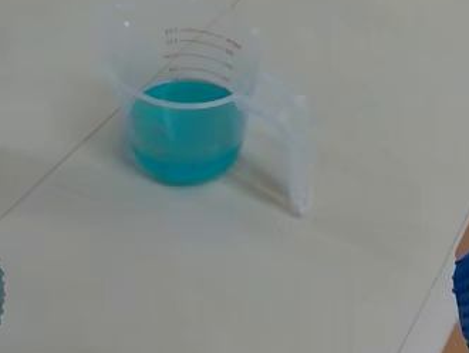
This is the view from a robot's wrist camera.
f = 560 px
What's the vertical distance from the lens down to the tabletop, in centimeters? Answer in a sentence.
The camera is at 30.1 cm.
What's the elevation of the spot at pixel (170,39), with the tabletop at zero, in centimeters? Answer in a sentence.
It's 6.4 cm up.
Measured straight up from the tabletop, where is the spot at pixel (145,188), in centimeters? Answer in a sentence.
Its height is 0.0 cm.
